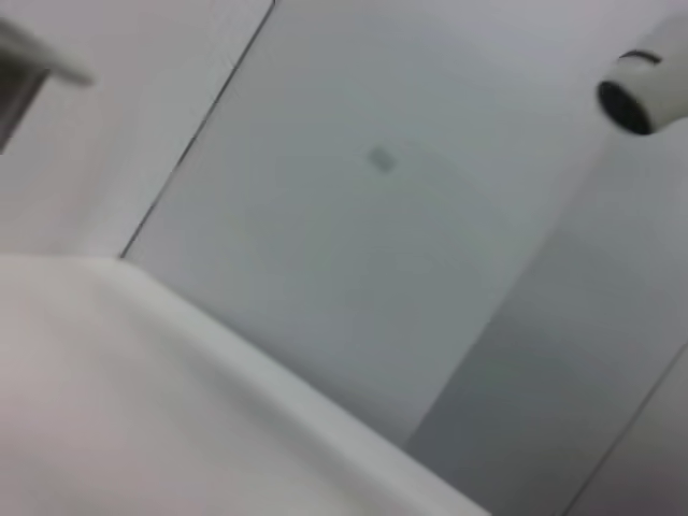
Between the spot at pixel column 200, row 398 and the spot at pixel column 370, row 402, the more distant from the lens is the spot at pixel column 370, row 402.
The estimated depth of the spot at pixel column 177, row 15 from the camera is sixty centimetres.
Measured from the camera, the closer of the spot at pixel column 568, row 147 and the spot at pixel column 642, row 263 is the spot at pixel column 568, row 147.
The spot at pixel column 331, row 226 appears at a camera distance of seventy-five centimetres.
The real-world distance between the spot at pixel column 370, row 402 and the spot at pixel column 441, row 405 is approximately fifty centimetres.
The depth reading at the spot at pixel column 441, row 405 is one hundred twenty-two centimetres.
